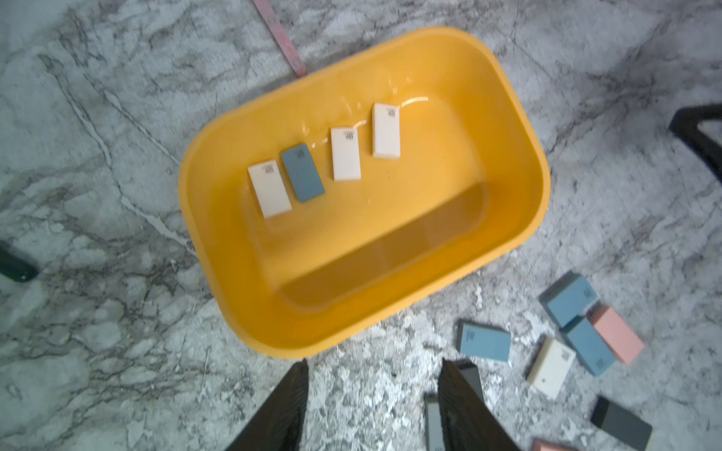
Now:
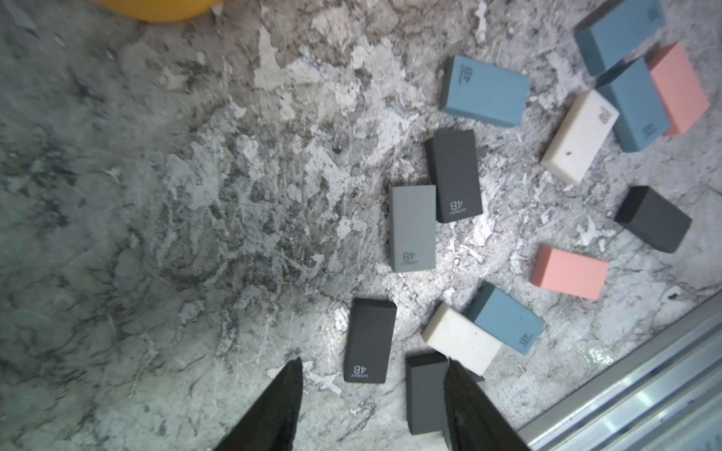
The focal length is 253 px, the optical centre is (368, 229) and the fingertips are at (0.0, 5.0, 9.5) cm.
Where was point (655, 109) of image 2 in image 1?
[602, 349]
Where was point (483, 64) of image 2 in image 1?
[480, 327]
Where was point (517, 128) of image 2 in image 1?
[507, 360]
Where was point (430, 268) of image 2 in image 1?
out of view
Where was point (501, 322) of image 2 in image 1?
out of view
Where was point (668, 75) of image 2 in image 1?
[607, 327]
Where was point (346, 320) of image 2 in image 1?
out of view
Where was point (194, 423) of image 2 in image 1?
out of view
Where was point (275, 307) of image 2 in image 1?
out of view
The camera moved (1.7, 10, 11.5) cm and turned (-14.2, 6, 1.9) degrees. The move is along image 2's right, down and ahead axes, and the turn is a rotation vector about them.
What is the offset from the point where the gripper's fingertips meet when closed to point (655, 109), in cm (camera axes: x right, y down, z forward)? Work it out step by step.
Same point in image 1: (602, 349)
Lens distortion: small, but non-square pixels can throw off triangulation
Estimated depth ≈ 15.0 cm
Right of the camera ≈ 17.0 cm
Down from the camera ≈ -6.7 cm
Offset = (right, down, depth) − fingertips = (17.0, -6.7, 15.0) − (0.0, 5.0, 9.5) = (17.0, -11.7, 5.5) cm
Between the fingers? no
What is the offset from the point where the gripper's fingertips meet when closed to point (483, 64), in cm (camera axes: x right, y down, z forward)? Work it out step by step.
Same point in image 1: (480, 327)
Lens distortion: small, but non-square pixels can throw off triangulation
Estimated depth ≈ 12.9 cm
Right of the camera ≈ 5.8 cm
Down from the camera ≈ -7.9 cm
Offset = (right, down, depth) − fingertips = (5.8, -7.9, 12.9) − (0.0, 5.0, 9.5) = (5.8, -12.9, 3.4) cm
Between the fingers? no
